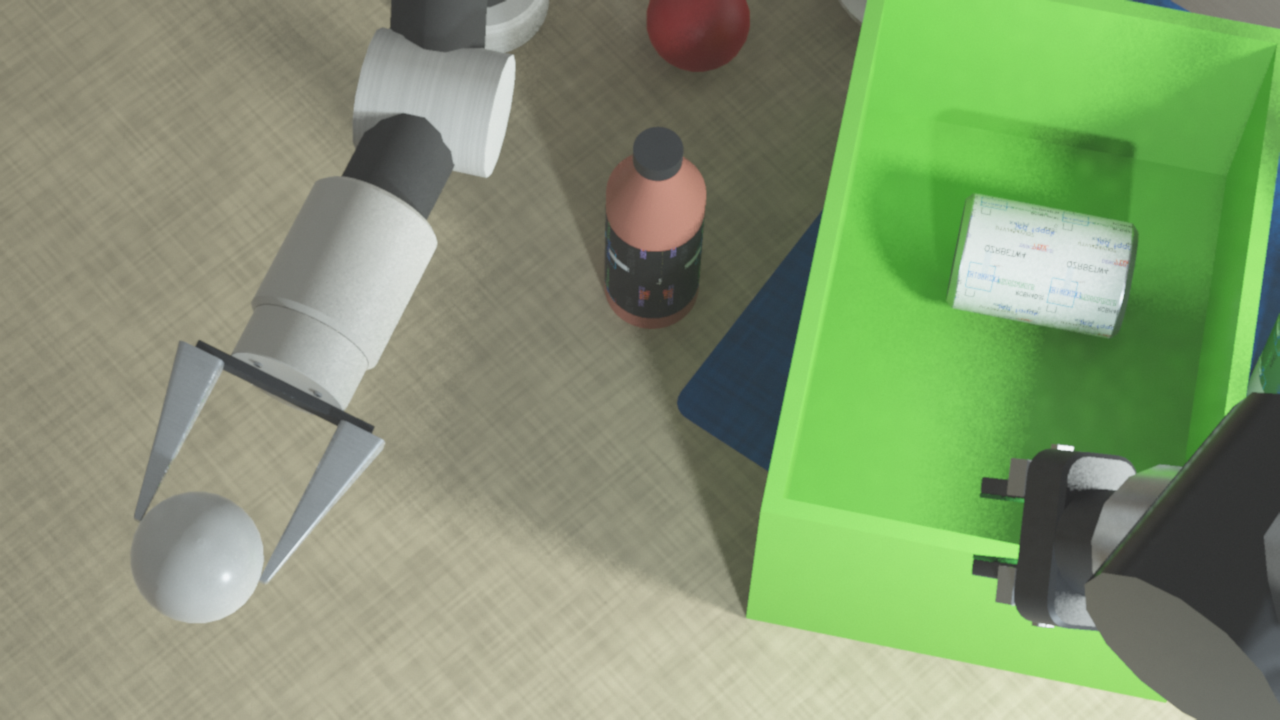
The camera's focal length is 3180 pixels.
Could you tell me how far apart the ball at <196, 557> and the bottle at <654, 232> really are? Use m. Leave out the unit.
0.45
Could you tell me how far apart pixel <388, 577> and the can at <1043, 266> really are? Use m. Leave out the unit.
0.45
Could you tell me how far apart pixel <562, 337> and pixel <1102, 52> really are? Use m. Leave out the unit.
0.38
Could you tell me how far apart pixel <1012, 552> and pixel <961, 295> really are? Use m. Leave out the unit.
0.25
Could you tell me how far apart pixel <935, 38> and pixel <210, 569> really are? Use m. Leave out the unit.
0.67
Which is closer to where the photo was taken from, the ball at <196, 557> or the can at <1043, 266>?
ball
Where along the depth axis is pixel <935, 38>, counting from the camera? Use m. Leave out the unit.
2.01
